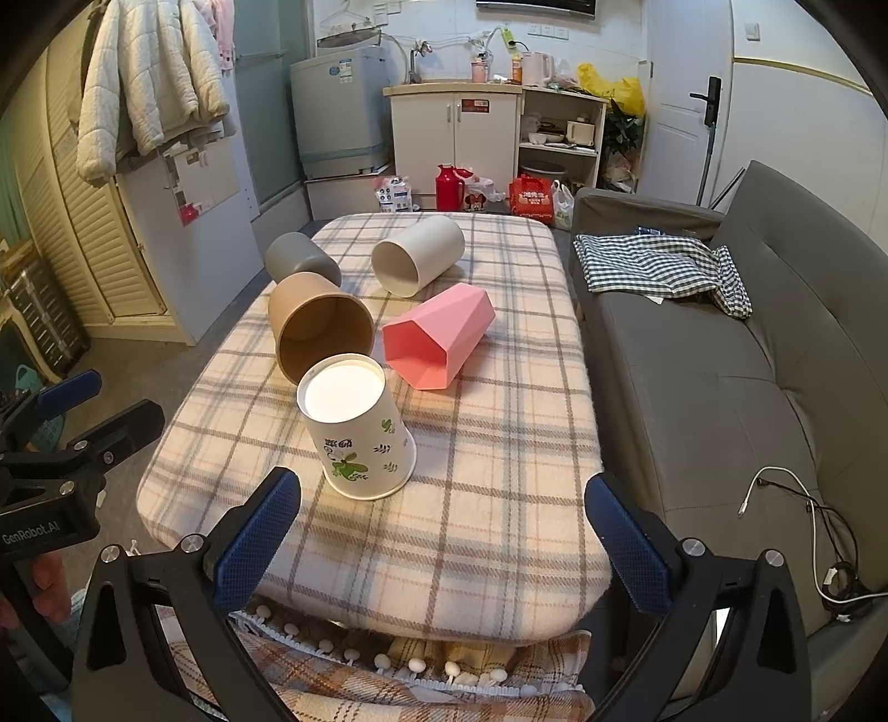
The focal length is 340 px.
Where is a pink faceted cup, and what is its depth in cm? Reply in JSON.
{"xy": [440, 335], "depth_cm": 24.9}
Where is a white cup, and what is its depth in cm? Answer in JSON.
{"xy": [415, 255], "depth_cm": 33.7}
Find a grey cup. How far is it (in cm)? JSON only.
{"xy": [299, 259], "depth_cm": 33.2}
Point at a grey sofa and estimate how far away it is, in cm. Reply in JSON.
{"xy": [722, 388], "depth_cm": 52.1}
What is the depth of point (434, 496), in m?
0.223
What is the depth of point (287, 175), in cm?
161.5
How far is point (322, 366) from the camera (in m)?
0.200
